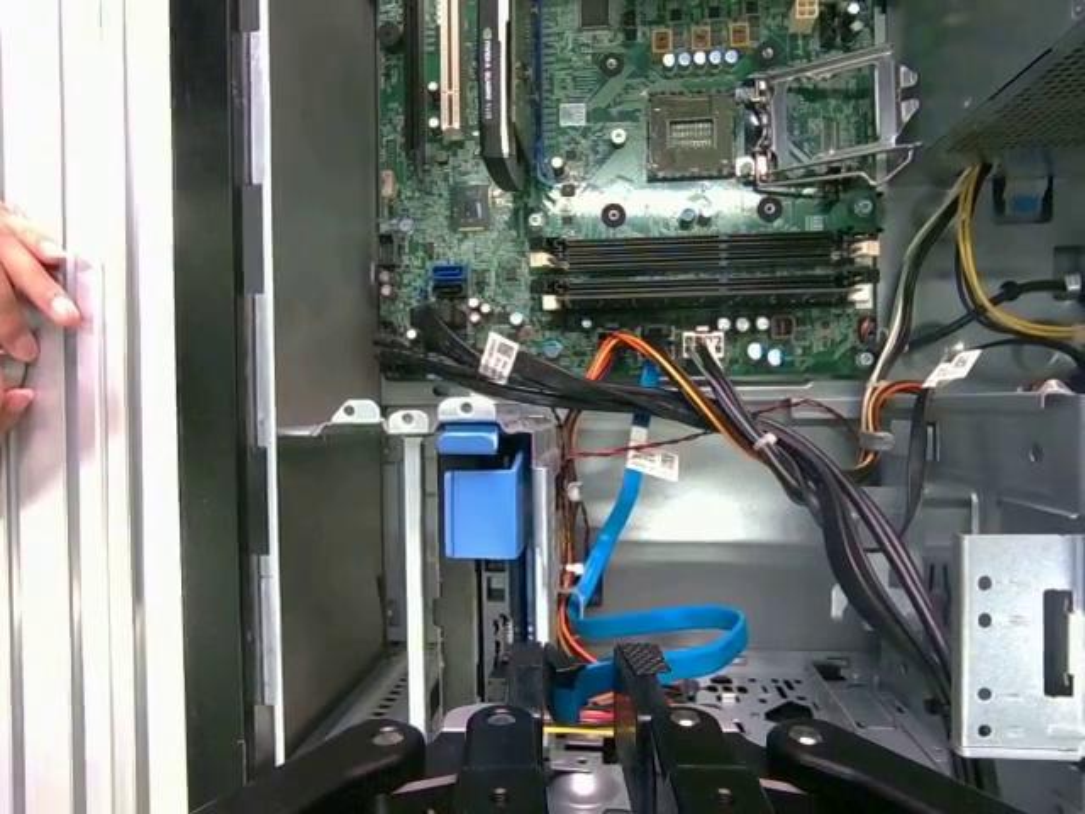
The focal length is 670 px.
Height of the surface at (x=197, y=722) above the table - 0.177 meters
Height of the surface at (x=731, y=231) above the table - 0.020 meters
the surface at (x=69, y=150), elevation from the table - 0.000 meters
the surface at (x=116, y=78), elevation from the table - 0.000 meters
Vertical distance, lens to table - 0.358 meters
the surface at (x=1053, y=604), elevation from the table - 0.164 meters
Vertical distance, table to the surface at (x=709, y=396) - 0.065 meters
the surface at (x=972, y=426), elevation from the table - 0.105 meters
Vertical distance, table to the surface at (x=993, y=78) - 0.104 meters
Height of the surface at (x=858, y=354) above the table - 0.019 meters
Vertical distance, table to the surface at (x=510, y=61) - 0.091 meters
